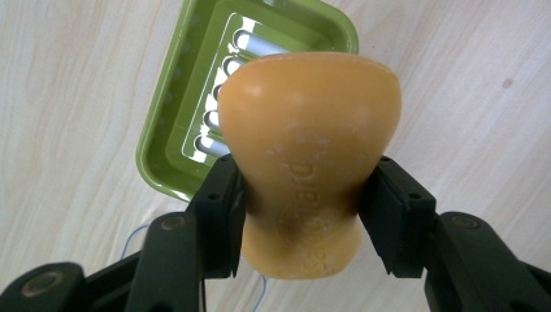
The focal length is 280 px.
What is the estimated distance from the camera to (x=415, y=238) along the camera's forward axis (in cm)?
7.1

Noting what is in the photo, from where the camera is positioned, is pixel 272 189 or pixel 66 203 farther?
pixel 66 203

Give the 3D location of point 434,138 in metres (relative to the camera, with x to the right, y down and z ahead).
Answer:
(0.109, -0.012, 0.192)

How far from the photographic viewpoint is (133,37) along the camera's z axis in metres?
0.174

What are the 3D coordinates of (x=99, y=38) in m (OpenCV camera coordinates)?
(-0.109, -0.073, 0.174)

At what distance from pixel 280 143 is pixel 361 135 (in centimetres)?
2.0

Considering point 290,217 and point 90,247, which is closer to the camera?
point 290,217

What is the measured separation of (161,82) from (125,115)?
56mm

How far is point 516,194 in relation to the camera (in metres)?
0.202

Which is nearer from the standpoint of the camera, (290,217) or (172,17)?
(290,217)

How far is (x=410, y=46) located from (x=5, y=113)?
0.873ft

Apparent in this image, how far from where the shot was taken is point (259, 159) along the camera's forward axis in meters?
0.074

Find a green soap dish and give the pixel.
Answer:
[195, 111]

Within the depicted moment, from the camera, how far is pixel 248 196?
87 millimetres

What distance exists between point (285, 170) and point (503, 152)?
0.649 ft

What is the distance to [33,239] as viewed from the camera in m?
0.205

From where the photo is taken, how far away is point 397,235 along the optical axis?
72 millimetres

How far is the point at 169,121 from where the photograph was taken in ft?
0.538
